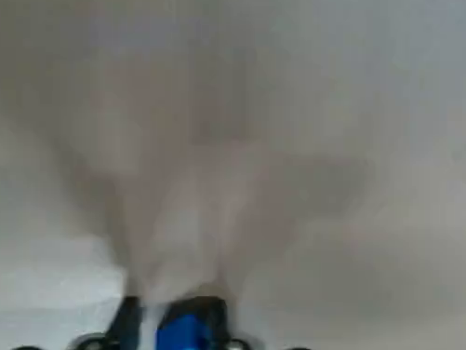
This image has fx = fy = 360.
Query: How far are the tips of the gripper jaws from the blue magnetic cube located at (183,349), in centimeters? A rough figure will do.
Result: The blue magnetic cube located at (183,349) is 2 centimeters away.
